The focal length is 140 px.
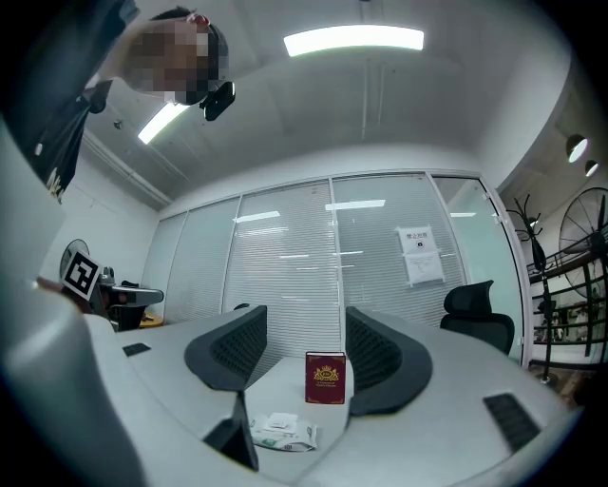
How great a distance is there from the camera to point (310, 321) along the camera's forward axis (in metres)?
0.97

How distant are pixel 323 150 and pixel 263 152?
2.990 feet

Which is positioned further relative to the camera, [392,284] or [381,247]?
[381,247]

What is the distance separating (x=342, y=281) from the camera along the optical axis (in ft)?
3.40

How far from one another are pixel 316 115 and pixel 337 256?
6.757 ft

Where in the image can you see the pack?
(282, 437)

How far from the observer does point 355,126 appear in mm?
1718

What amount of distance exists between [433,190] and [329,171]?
112.6 cm

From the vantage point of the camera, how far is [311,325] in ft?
3.16

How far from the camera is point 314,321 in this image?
38.21 inches

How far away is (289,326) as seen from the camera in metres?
0.99

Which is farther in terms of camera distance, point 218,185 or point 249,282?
point 218,185

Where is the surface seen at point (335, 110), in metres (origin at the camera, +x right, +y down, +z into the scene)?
(0.435, -1.861, 1.661)

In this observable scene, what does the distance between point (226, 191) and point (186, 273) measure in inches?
46.12

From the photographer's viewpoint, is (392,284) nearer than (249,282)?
Yes

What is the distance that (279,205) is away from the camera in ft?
4.78

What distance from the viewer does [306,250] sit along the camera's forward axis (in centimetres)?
120.0

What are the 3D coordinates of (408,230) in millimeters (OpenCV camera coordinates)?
(864, -72, 1058)
